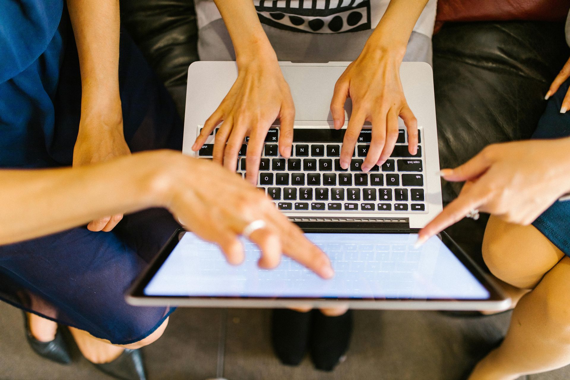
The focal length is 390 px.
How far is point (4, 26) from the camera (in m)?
0.402
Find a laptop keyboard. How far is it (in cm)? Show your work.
Pixel: (330, 179)
Endpoints: (198, 155), (424, 184)
Size in the image = √((424 - 198)² + (184 - 155)²) = 228 px
Physical size ≈ 27.1 cm
Depth = focal length · physical size / size in the image = 390 · 27.1 / 228 = 46.4 cm
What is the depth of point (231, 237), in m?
0.310
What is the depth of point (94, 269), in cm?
49.8
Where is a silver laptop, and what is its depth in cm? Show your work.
Pixel: (327, 212)
Endpoints: (178, 232), (506, 298)
Size in the image = √((506 - 178)² + (298 - 232)²) = 335 px
Physical size ≈ 37.0 cm
Depth = focal length · physical size / size in the image = 390 · 37.0 / 335 = 43.1 cm
